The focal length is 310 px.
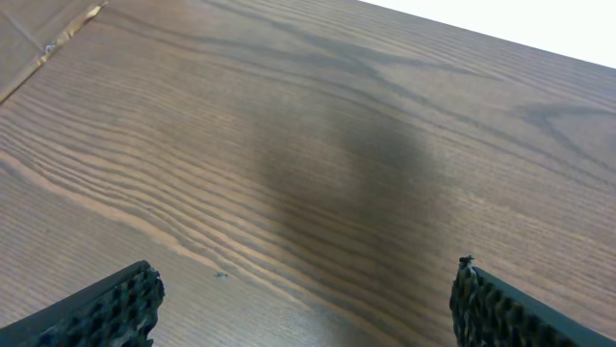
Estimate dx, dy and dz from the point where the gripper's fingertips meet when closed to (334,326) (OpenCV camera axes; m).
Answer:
(0.019, 0.082, 0.141)

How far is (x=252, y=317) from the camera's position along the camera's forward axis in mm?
240

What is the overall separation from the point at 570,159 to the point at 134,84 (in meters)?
0.453

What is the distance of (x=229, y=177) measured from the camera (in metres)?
0.292

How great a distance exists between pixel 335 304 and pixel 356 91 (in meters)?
0.212

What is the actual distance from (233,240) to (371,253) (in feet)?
0.382

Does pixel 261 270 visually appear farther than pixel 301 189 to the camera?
No

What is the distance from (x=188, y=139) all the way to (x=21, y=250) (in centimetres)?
16.7

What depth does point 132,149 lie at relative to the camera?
12.07 inches

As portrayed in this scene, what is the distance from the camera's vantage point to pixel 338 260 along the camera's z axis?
25.8 cm

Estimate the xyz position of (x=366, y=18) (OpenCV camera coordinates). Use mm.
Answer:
(69, -190, 384)

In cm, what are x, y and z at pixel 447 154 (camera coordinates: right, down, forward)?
(13.1, -1.8, 29.9)

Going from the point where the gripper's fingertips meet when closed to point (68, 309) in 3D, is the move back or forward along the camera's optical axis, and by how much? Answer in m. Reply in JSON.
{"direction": "back", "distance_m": 0.031}

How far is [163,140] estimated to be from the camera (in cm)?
31.0

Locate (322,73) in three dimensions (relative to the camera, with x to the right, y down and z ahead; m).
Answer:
(0.014, -0.110, 0.345)

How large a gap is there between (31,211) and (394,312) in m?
0.328

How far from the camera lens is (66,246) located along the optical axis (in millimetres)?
266

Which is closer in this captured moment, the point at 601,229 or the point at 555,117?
the point at 601,229

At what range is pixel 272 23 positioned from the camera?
0.381m

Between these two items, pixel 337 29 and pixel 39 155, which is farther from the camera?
pixel 337 29

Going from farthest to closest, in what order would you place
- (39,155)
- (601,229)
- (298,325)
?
(39,155) → (601,229) → (298,325)

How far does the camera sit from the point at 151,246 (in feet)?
0.870

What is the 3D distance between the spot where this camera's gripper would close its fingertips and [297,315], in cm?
16.4

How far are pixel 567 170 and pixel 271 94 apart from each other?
297 mm

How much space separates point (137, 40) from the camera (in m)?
0.372

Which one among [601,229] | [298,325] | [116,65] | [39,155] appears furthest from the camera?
[116,65]

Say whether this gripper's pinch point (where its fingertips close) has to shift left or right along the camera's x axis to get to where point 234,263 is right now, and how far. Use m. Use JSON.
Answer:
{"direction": "left", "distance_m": 0.062}
